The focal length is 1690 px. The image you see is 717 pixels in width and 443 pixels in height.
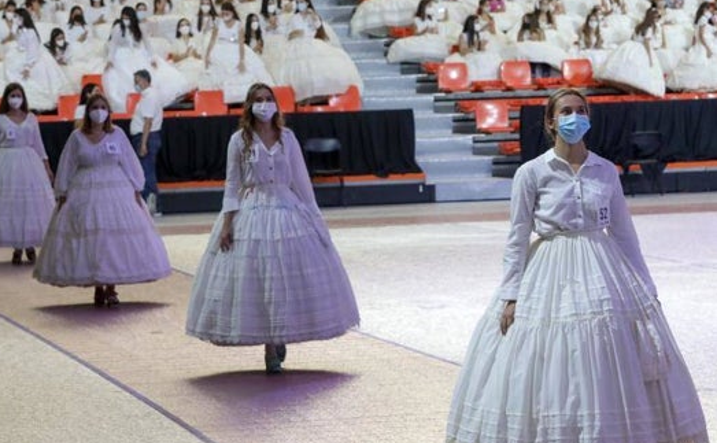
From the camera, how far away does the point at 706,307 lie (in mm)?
12167

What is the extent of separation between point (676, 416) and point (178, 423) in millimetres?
3093

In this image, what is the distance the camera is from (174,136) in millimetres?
23411

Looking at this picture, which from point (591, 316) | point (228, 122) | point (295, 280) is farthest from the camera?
point (228, 122)

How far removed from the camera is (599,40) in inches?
1079

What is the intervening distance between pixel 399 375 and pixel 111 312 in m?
4.11

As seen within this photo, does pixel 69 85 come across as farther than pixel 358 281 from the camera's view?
Yes

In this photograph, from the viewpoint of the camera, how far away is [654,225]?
18.8 meters

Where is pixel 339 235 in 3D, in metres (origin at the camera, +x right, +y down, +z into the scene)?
(-0.22, 0.15, 19.00)

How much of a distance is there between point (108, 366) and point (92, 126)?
3453 mm

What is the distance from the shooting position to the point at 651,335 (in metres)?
6.28

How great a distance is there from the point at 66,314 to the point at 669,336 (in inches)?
298

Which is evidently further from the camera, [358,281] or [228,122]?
[228,122]

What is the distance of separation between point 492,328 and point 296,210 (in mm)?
3639

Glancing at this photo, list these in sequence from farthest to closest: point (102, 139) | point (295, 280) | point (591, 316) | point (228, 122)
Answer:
point (228, 122) > point (102, 139) > point (295, 280) > point (591, 316)

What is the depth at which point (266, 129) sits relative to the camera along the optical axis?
32.5 ft

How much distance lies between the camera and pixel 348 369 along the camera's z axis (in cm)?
1006

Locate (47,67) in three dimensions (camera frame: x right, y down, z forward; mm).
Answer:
(-4604, -2272, 25072)

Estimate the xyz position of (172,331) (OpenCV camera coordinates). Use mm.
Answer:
(-1312, 772, 11925)

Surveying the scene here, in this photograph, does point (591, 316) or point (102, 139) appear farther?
point (102, 139)

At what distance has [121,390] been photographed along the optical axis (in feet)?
31.1

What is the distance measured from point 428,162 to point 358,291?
1095 centimetres

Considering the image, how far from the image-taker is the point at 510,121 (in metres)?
25.6
